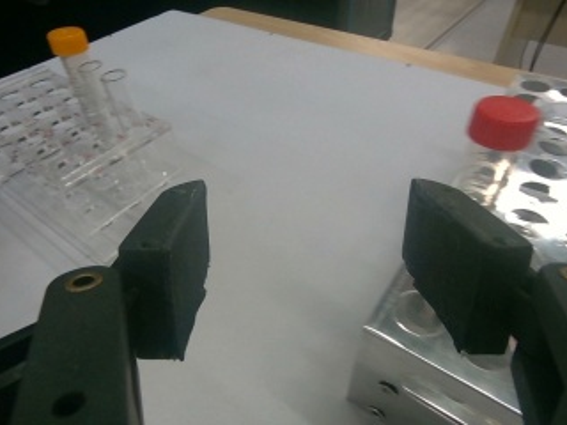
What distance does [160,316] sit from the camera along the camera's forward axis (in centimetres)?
7.4

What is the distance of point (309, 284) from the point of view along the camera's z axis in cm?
24.2

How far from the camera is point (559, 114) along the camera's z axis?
0.238 metres

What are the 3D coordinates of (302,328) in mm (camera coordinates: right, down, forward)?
(11, 67, 221)

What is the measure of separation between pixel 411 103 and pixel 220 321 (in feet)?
0.962

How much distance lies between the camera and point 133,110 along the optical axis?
0.242 metres

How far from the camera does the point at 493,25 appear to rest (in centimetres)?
236.1

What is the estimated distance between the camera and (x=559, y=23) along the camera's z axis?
1258mm

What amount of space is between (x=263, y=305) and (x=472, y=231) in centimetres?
17.2

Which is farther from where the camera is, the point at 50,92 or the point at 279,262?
the point at 50,92

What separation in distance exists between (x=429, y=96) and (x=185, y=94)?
0.261 m

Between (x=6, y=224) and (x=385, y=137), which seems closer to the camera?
(x=6, y=224)

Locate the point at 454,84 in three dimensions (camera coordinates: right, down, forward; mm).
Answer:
(185, -139, 417)

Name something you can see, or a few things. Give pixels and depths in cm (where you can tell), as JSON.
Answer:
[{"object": "orange-capped tube", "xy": [75, 73], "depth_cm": 23.8}, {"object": "clear rack", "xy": [55, 149]}, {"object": "metal rack", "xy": [544, 202], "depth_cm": 18.3}]

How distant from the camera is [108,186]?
10.02 inches

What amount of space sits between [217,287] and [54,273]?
112 millimetres

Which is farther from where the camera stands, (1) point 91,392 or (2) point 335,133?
(2) point 335,133

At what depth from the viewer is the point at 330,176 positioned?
0.316 m
